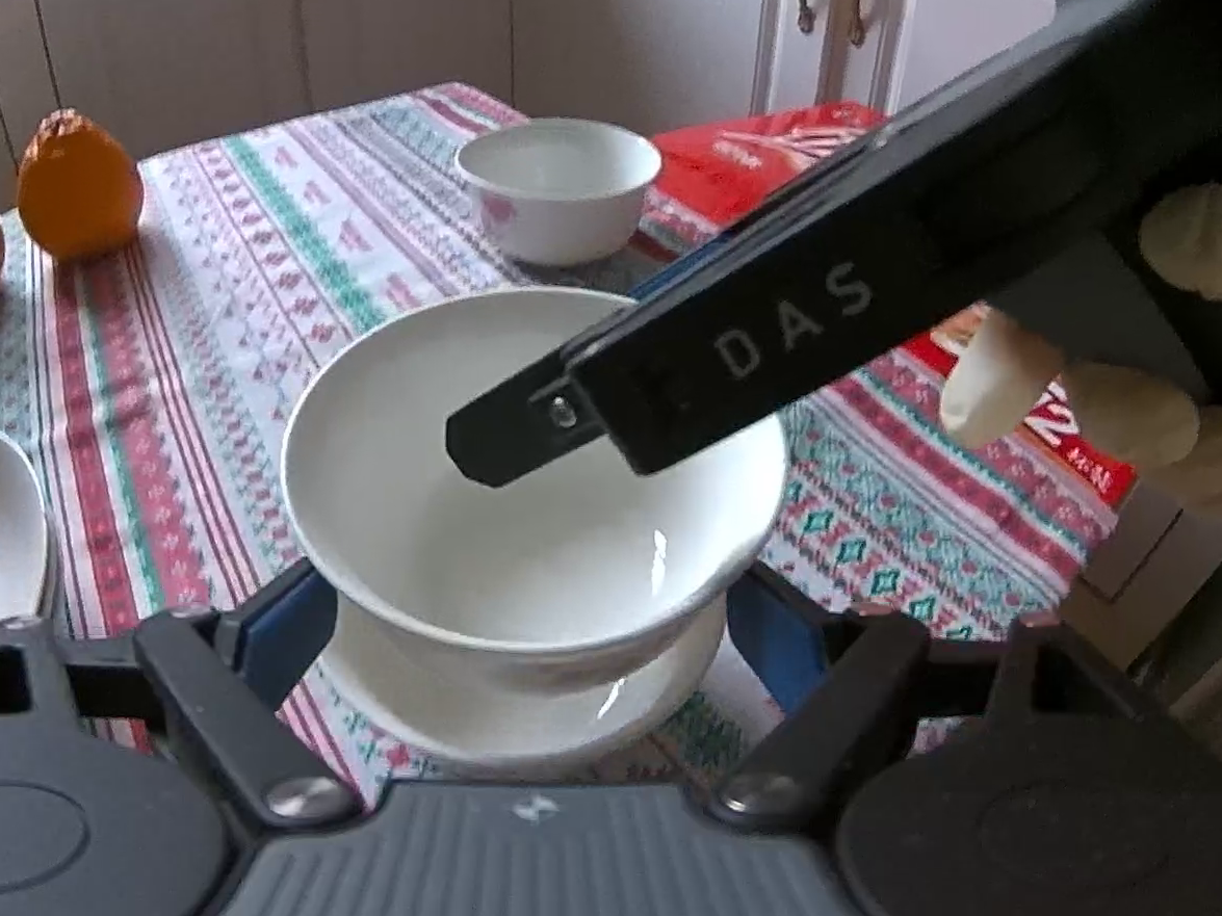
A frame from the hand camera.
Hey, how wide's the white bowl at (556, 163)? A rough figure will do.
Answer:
8 cm
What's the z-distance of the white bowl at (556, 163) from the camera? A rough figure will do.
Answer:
44 cm
